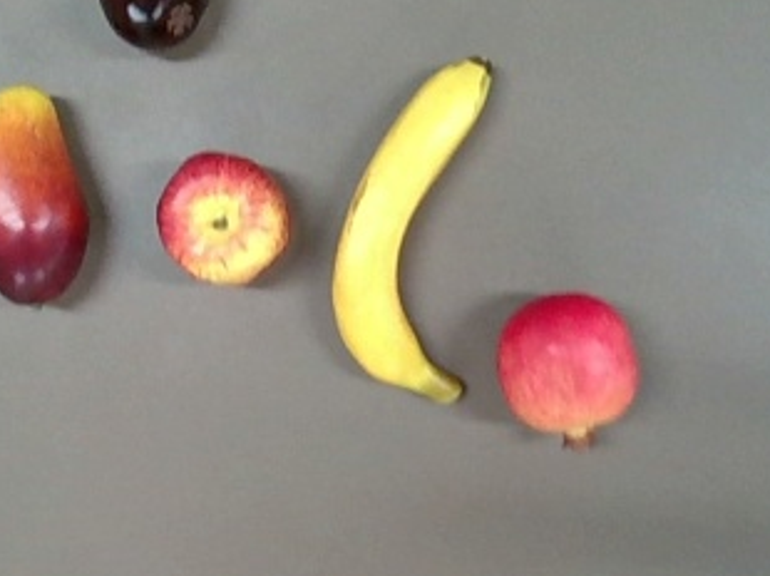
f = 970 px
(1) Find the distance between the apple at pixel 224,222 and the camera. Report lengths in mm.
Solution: Looks like 514 mm.
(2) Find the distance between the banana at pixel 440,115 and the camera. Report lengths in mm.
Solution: Looks like 521 mm.
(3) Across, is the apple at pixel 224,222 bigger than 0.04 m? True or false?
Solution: true
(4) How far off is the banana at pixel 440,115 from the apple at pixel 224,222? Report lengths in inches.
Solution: Roughly 5.2 in.
